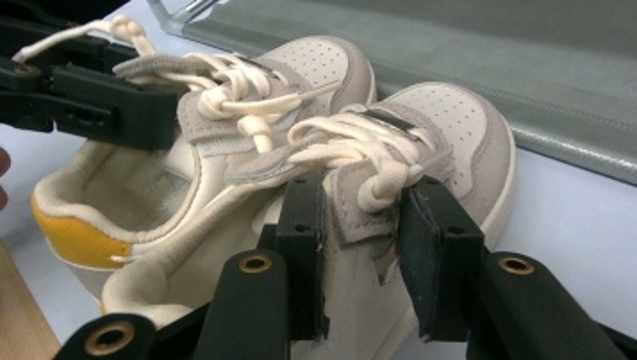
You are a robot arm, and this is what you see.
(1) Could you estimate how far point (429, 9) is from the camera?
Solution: It's roughly 25.9 centimeters from the lens.
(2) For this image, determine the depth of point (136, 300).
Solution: I'd estimate 9.0 centimeters.
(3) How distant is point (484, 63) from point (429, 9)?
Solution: 7.1 centimeters or so.
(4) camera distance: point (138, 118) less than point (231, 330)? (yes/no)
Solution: no
